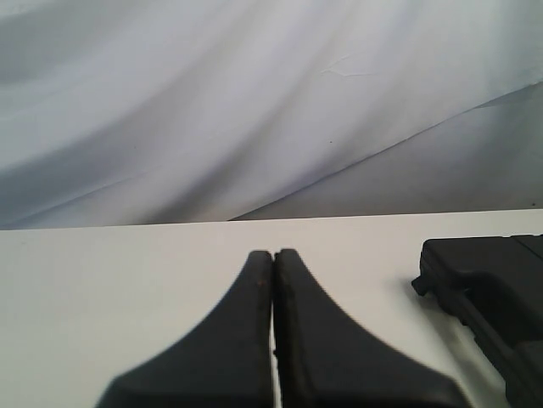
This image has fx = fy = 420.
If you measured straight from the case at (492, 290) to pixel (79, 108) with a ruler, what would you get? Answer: 32.7in.
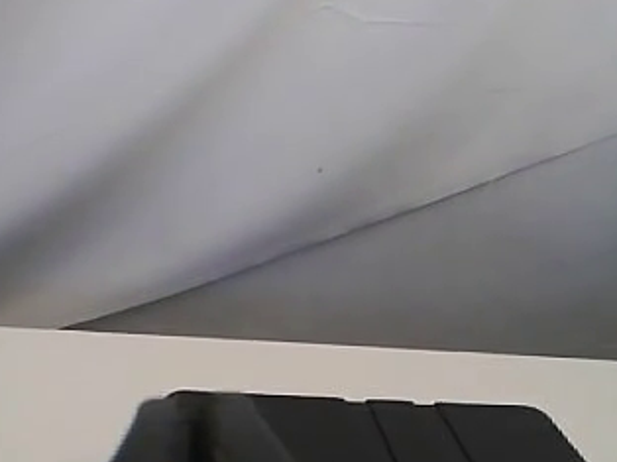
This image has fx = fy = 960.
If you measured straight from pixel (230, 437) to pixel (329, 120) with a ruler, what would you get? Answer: 34.6in.
